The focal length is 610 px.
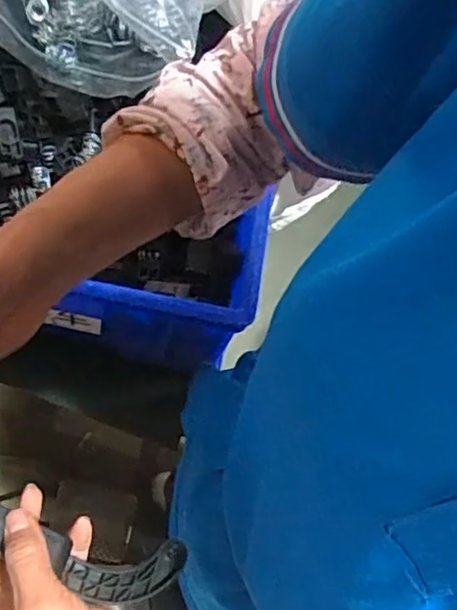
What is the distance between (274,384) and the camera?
28.6cm

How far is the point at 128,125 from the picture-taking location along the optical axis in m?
0.354

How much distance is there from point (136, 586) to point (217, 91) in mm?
289

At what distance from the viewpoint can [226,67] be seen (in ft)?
1.176

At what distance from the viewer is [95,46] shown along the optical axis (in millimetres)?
516

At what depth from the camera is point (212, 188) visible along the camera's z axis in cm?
35.6

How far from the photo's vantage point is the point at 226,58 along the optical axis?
1.188 feet

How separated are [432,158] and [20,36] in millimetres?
379

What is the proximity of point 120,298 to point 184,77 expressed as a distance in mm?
169

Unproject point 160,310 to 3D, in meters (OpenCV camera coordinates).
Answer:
(-0.055, 0.007, 0.473)

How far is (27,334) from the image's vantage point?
330 millimetres

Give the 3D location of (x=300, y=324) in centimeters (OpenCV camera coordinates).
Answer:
(2.8, 1.0, 26.2)

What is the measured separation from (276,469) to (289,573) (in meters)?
0.047

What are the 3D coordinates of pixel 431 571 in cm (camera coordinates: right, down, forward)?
(6.5, 8.8, 20.3)

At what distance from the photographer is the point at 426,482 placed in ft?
0.654

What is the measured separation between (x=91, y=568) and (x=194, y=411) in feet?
0.574

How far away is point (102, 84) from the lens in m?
0.527
